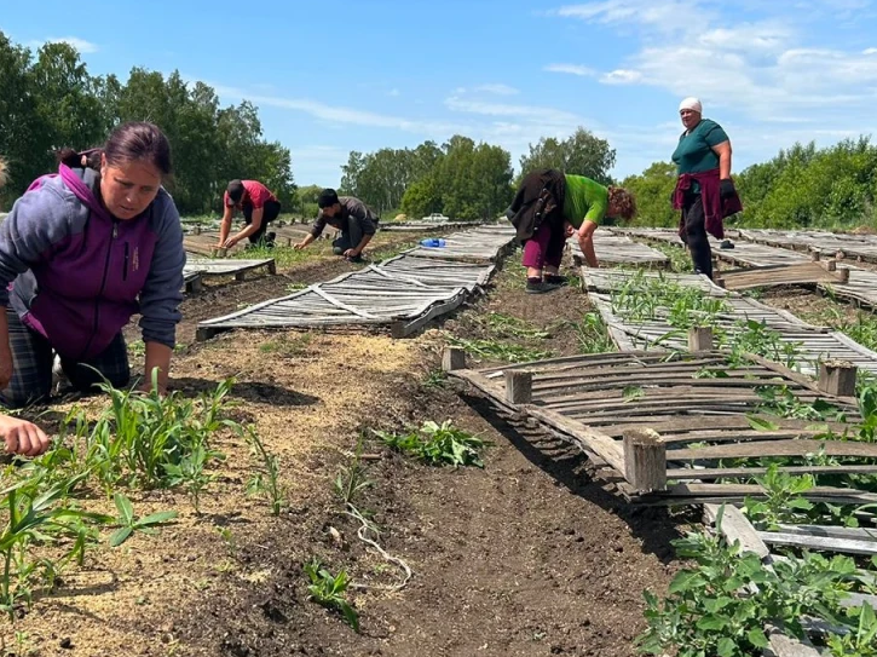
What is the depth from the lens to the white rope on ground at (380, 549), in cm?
324.4
